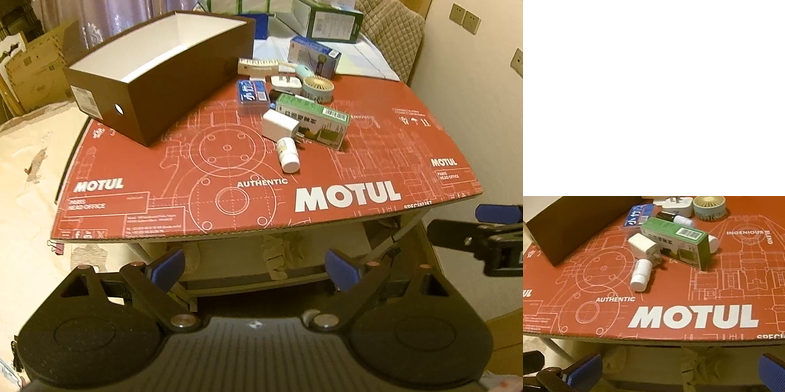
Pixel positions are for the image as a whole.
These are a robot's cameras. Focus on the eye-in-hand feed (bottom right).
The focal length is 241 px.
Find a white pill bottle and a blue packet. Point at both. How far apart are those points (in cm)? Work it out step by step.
White pill bottle: at (640, 273), depth ≈ 35.4 cm
Blue packet: at (637, 215), depth ≈ 44.5 cm
Difference in the image plane ≈ 12.7 cm
Depth difference = 44.5 - 35.4 = 9.1 cm
Straight-line distance = √(difference in the image plane² + depth difference²) = √(12.7² + 9.1²) = 15.6 cm
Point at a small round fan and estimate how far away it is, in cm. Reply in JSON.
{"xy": [709, 204], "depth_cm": 42.7}
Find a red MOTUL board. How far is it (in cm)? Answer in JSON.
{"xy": [777, 275], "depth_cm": 34.1}
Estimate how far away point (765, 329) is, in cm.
29.3
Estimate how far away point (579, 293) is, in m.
0.386
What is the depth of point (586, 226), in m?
0.458
